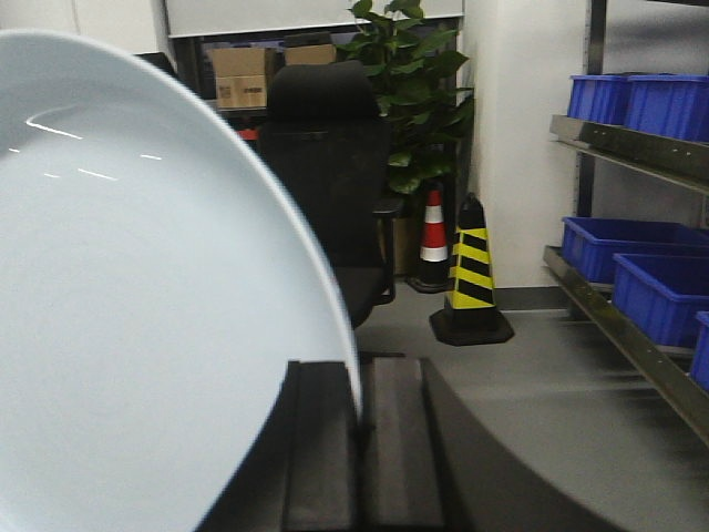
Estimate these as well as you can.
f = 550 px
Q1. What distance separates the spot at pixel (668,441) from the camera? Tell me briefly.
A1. Depth: 166 cm.

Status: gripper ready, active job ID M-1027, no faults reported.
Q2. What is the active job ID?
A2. The active job ID is M-1027.

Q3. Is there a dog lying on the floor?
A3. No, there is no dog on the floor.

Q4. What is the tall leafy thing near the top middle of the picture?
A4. A green plant

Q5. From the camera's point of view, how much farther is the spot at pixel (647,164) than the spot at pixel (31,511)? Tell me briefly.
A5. 135 cm, approximately.

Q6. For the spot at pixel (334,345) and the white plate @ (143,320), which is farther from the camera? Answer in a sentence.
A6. The white plate @ (143,320) is farther.

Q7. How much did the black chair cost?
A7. Can't tell from the photo.

